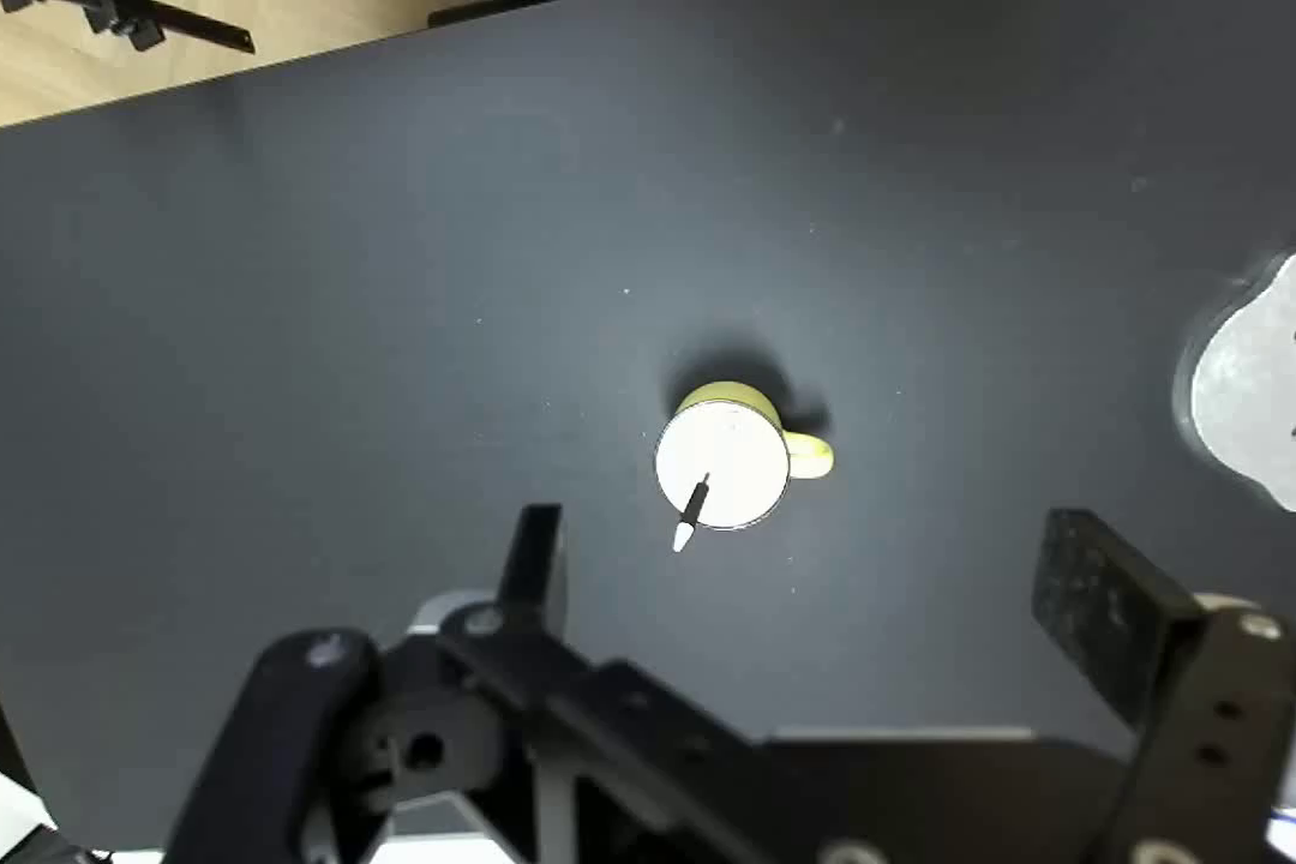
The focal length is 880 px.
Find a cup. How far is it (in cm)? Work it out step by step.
Location: (725, 451)
Edges: (666, 497), (779, 418)
Size in the image = √((779 - 666)² + (497 - 418)²) = 138 px
Actual size ≈ 9.9 cm
Distance = focal length × actual size / size in the image = 880 × 9.9 / 138 = 63.1 cm
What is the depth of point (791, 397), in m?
0.69
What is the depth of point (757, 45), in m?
0.62
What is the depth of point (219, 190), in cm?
69.6
